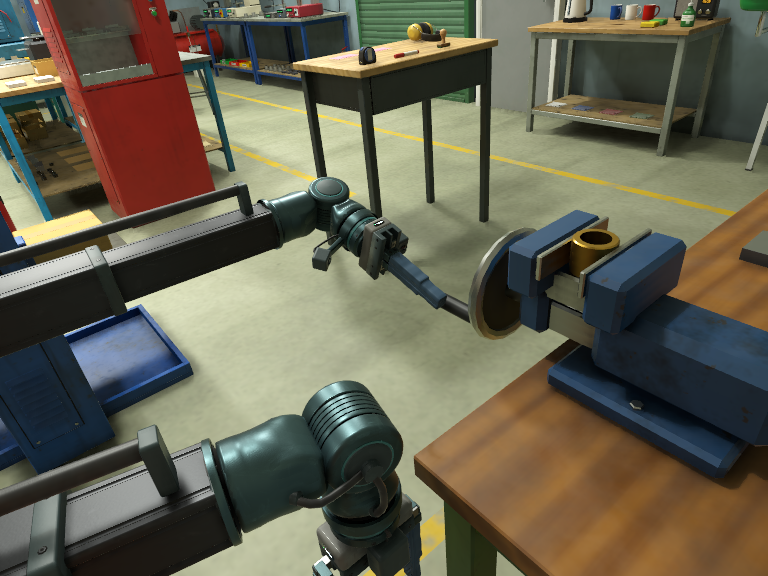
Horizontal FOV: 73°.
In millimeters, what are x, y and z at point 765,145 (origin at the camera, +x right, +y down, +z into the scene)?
(2667, -996, 3622)

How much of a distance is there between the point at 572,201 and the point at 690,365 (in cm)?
282.1

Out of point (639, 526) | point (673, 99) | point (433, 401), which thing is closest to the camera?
point (639, 526)

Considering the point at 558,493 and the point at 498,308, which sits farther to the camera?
the point at 498,308

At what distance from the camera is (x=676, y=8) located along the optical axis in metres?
3.535

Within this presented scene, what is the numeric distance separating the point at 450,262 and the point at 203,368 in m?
1.269

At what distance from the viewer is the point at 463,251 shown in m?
2.696

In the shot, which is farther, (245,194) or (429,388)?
(429,388)

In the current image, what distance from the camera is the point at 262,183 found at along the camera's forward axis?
3.871 m

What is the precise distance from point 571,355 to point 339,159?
12.504 feet

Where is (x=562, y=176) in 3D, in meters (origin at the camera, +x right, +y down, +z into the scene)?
(1.193, -0.745, 3.463)

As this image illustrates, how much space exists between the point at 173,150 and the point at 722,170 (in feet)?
11.529

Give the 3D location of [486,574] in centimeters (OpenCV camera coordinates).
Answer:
(12.1, 33.7, 61.0)

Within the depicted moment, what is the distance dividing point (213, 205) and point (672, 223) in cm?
284.1

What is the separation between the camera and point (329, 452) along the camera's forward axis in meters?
0.368

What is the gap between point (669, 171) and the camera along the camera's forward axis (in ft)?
11.066

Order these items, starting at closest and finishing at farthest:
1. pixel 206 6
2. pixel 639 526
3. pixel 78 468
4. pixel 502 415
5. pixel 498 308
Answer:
1. pixel 78 468
2. pixel 639 526
3. pixel 502 415
4. pixel 498 308
5. pixel 206 6

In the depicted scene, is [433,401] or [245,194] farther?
[433,401]

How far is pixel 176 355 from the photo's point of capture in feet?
6.759

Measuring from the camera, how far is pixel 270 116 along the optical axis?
18.815 feet

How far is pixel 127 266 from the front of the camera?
2.119 feet

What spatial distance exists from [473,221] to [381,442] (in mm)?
2713

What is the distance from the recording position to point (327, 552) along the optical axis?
0.443m
